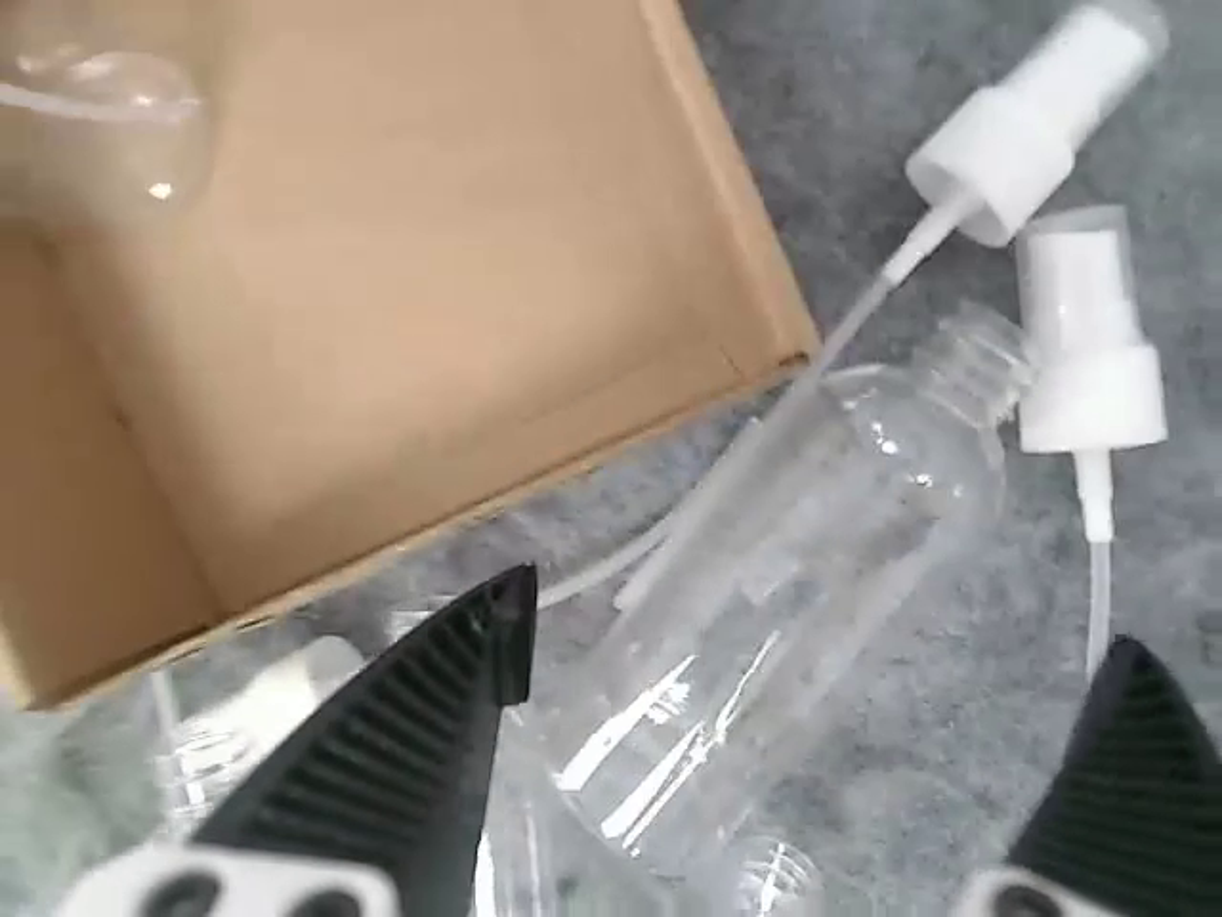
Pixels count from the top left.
Prompt: is the bottle seen at (871, 482) over 0.9 in wide
Response: Yes.

Prompt: What's the depth to the cardboard box seen at (478, 256)?
Response: Roughly 7.5 in.

Prompt: How long do you think the bottle seen at (871, 482) is?
Response: Roughly 5.5 in.

Prompt: Estimate how far from the lens the bottle seen at (871, 482) is.
Response: Roughly 6.9 in.

